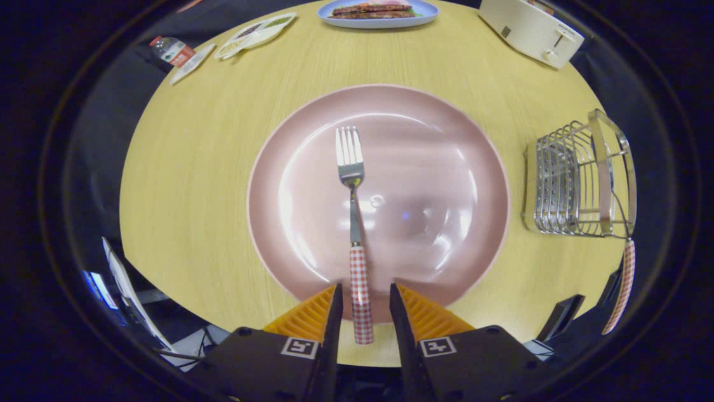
closer: the point at (270,127) or the point at (508,142): The point at (508,142)
closer: the plate at (456,176) or the point at (261,91): The plate at (456,176)
closer: the point at (282,102) or the point at (437,249): The point at (437,249)
range to the fork at (352,221): 14.9 centimeters
